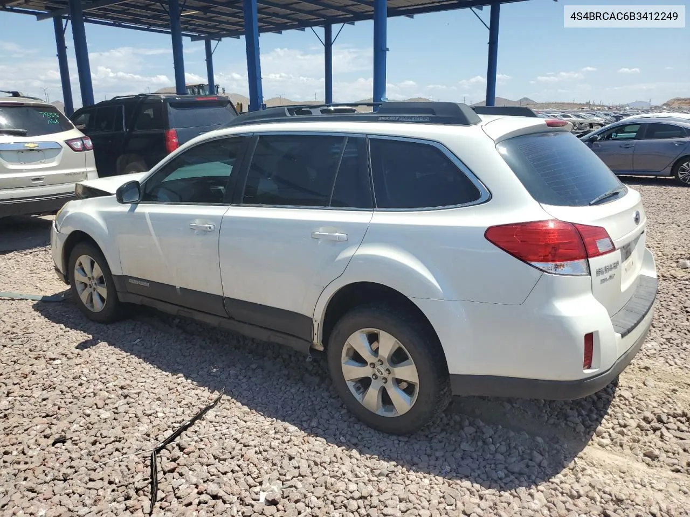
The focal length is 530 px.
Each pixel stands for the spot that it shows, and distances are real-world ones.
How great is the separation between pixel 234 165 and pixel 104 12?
21.2 m

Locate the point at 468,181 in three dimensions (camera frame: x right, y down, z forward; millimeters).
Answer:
(627, -391, 2707)

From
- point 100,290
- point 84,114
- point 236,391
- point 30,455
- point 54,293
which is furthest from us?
point 84,114

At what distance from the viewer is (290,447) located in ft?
9.77

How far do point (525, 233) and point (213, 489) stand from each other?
1.98m

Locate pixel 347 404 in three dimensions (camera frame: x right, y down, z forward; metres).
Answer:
(0.01, 0.87, 3.19)

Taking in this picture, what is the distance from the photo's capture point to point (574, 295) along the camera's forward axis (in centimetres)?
246

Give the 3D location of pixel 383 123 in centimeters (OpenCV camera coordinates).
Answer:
(22, -79, 311)

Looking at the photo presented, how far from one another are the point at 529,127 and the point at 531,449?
179 cm

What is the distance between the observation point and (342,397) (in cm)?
321

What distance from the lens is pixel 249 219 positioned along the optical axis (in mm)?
3463

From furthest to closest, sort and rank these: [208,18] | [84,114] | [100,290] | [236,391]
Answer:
[208,18] → [84,114] → [100,290] → [236,391]

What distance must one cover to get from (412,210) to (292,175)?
94cm

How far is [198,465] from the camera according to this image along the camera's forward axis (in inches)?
112

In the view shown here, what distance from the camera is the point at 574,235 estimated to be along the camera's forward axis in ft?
8.11

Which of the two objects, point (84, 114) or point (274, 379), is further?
point (84, 114)

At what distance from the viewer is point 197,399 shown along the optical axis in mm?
3484

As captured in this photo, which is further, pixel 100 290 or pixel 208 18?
pixel 208 18

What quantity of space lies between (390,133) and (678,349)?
2.80m

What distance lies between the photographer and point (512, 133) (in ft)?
9.41

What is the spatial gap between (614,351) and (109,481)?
262 centimetres

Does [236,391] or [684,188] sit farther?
[684,188]

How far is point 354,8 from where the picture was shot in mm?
19578
